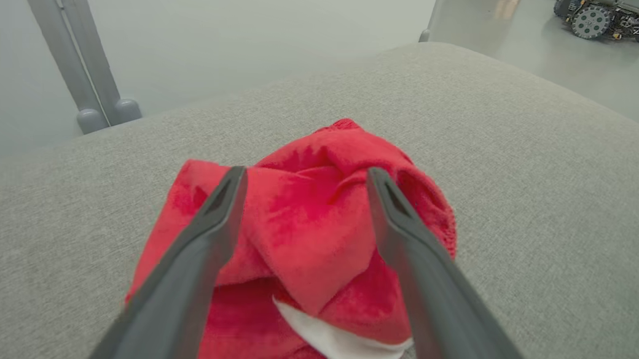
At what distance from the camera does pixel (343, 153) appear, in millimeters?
Maybe 134 millimeters.

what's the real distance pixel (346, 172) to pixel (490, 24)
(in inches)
Around 103.6 inches, point to point.

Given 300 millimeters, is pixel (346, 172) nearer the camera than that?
Yes.

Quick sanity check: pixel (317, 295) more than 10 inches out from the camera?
No.

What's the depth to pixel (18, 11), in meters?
0.364 meters, roughly.

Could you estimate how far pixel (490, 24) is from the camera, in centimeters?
Maybe 216.9 centimeters.

